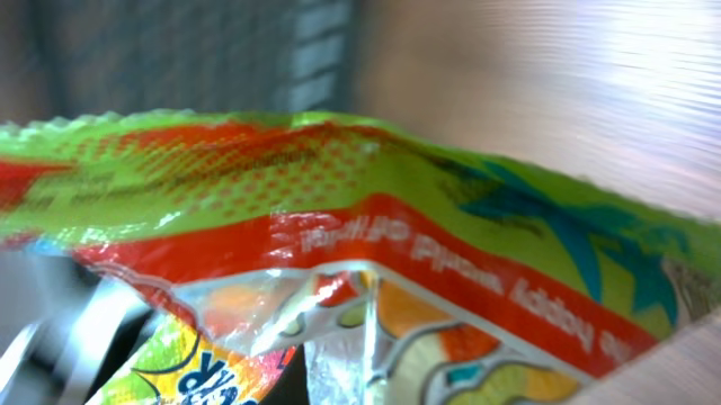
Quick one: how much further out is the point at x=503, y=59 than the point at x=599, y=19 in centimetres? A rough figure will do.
5
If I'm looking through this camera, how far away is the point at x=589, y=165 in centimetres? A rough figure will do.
16
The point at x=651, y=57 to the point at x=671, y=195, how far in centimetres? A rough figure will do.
5
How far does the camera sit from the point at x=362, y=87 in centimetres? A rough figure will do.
38
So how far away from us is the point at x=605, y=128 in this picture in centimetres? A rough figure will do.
15
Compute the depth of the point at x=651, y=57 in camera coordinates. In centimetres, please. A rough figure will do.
14
